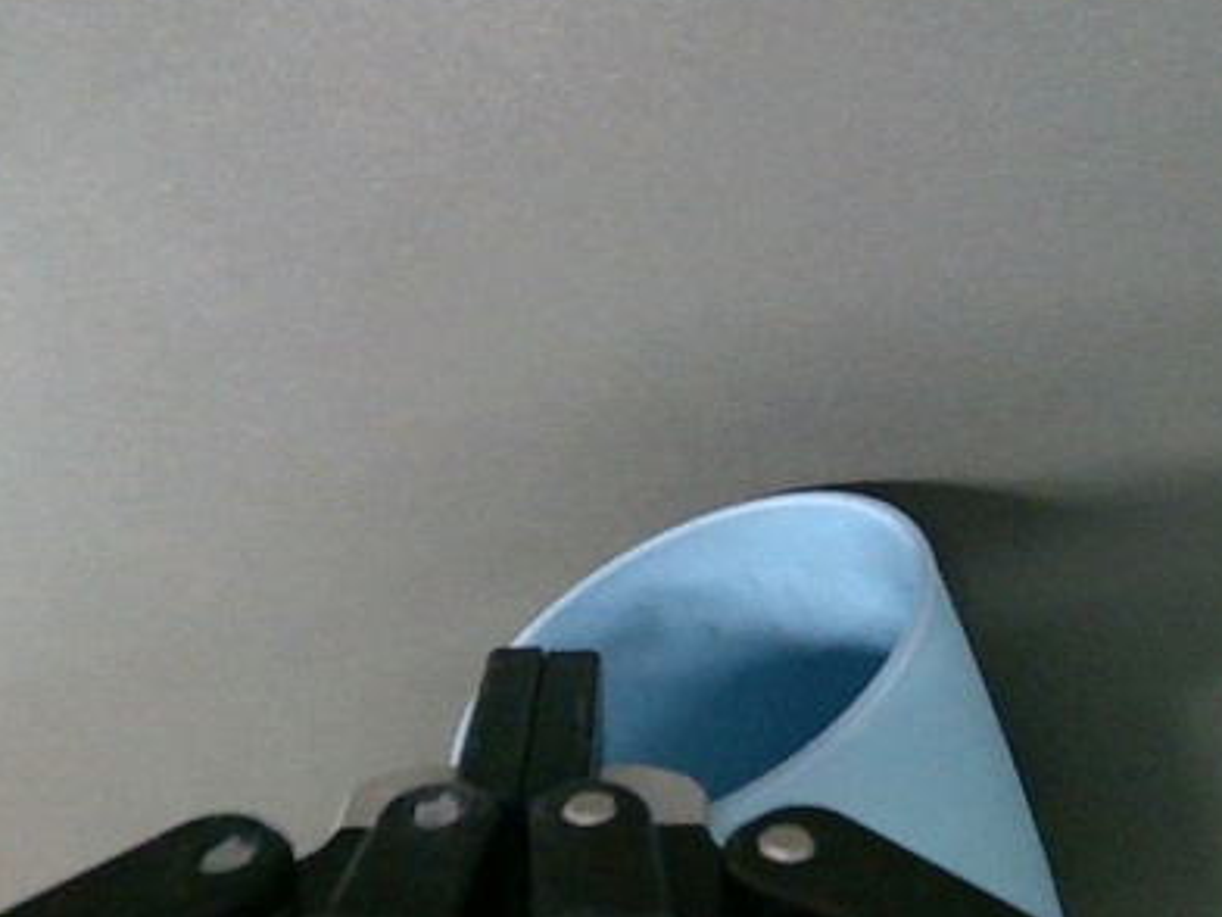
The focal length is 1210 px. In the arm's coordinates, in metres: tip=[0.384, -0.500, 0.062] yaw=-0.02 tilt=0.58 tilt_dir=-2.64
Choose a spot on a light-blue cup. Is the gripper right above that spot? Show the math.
Light-blue cup: at (784, 644)
Where the gripper would land: (713, 581)
Gap right in the image: about 0.011 m
Gap up in the image: about -0.012 m
Image right, in the arm's axes = (cos(yaw), sin(yaw)) = (cos(-0.02), sin(-0.02)) = (1.000, -0.020)
Image up, in the arm's axes = (-sin(yaw), cos(yaw)) = (0.020, 1.000)
Move = gap right * image right + gap up * image up = 0.011 * (1.000, -0.020) + (-0.012) * (0.020, 1.000) = (0.011, -0.012) m
New position = tip + move = (0.384, -0.500) + (0.011, -0.012) = (0.395, -0.512) m
Distance to move = sqrt(0.011^2 + (-0.012)^2) = 0.016 m
Lined up (within 0.02 m)? 0.016 < 0.02, so yes
